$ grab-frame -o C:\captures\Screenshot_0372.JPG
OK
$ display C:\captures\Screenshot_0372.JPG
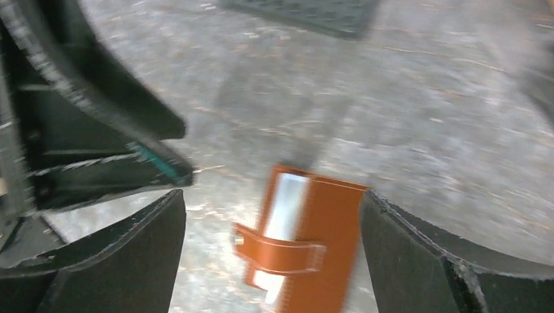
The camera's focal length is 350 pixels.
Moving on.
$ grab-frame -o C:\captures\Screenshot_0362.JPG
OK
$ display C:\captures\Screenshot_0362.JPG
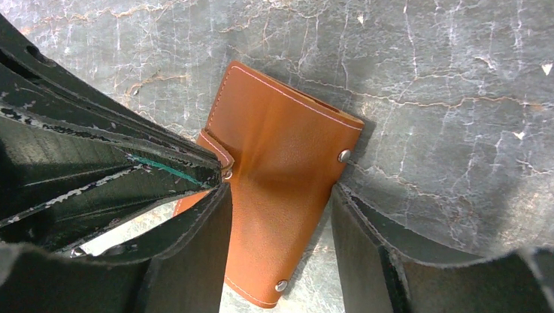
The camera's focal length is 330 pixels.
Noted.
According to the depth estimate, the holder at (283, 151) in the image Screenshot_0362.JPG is 0.150 m from the camera.
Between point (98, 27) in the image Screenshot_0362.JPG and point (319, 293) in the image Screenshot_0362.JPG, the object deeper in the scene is point (98, 27) in the image Screenshot_0362.JPG.
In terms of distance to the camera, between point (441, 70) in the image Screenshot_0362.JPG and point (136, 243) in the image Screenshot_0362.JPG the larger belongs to point (441, 70) in the image Screenshot_0362.JPG.
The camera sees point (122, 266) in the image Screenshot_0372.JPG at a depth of 0.084 m.
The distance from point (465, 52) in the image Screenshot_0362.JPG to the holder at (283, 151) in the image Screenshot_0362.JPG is 0.083 m.
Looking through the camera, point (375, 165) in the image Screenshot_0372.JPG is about 0.274 m away.
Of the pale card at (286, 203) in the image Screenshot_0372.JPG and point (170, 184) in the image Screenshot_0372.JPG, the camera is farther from the pale card at (286, 203) in the image Screenshot_0372.JPG.
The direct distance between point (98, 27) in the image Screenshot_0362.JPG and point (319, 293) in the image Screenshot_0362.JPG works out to 0.255 m.
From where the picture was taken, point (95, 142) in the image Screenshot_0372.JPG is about 0.166 m away.
